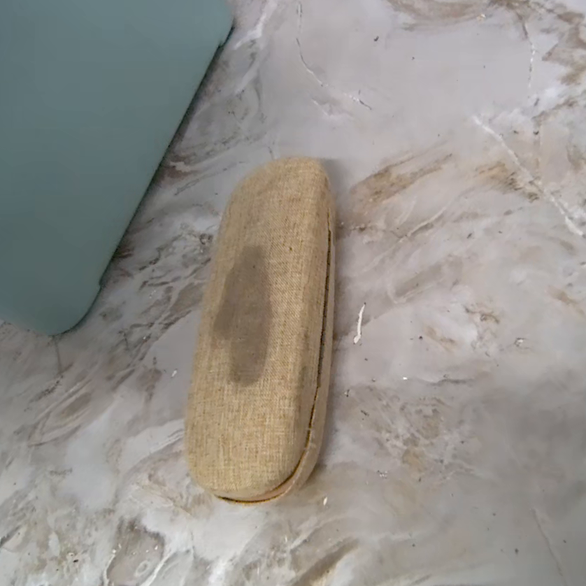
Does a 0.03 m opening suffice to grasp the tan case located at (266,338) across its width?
no
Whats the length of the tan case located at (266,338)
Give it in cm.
15.4 cm
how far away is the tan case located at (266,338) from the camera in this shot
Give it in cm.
20.2 cm
